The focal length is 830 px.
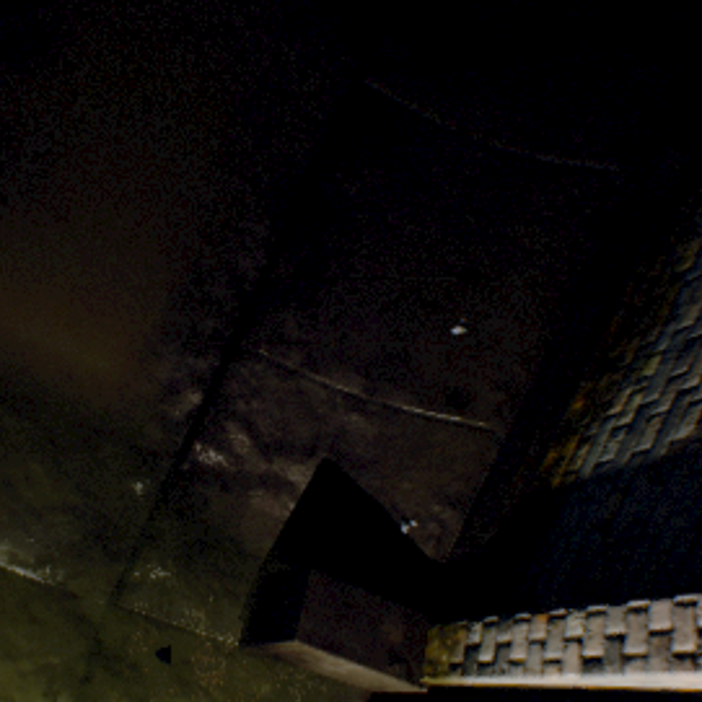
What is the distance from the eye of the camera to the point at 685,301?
12.8 ft

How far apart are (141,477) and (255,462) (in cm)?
57

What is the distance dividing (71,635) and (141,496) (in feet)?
2.49

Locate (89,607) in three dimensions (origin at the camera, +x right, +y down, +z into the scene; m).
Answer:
(-1.31, 1.27, 3.86)

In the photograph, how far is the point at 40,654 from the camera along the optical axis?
365 cm

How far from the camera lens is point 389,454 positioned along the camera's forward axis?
13.9 ft

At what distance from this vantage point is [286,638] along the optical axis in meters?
3.53

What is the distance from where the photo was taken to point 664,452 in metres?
3.57

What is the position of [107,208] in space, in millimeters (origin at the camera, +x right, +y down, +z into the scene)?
(-1163, -661, 3815)

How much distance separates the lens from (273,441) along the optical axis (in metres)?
4.10

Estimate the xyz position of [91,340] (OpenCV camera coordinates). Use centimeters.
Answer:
(-125, -5, 382)

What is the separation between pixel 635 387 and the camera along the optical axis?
3883 mm

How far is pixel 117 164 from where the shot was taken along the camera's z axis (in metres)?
3.82

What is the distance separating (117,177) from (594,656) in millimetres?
2840

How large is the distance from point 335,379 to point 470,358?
68 cm

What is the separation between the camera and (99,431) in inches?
152
